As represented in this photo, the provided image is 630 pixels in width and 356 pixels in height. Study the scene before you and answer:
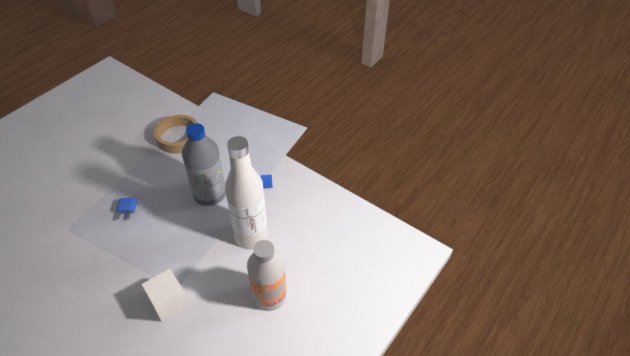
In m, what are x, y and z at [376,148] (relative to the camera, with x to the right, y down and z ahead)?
(0.257, -0.123, 2.171)

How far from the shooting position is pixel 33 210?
958 mm

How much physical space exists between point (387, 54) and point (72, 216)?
6.493ft

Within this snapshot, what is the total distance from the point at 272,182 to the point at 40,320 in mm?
449

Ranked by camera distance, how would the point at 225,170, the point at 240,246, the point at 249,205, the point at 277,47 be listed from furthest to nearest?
1. the point at 277,47
2. the point at 225,170
3. the point at 240,246
4. the point at 249,205

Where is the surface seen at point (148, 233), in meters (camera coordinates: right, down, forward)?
(-0.298, 0.099, 0.925)

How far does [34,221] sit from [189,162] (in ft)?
1.044

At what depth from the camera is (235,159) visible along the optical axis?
756 mm

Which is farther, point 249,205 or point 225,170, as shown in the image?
point 225,170

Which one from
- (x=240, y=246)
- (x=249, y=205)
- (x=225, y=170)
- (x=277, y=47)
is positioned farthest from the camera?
(x=277, y=47)

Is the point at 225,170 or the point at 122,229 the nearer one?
the point at 122,229

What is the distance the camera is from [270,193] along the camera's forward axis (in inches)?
38.86

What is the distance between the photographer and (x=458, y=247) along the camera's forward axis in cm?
184.6

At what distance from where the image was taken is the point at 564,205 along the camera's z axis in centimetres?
197.4

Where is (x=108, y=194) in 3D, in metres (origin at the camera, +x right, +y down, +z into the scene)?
(-0.393, 0.032, 0.983)

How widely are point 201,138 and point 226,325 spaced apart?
30.7 centimetres

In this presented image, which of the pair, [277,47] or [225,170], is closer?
[225,170]

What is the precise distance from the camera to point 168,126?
1.099 metres

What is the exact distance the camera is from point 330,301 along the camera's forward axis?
83.8 cm

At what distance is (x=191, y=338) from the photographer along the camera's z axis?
2.609 feet

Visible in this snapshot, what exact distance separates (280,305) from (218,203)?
0.805 feet

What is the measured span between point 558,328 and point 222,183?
1.258m

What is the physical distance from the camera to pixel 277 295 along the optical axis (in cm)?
79.9
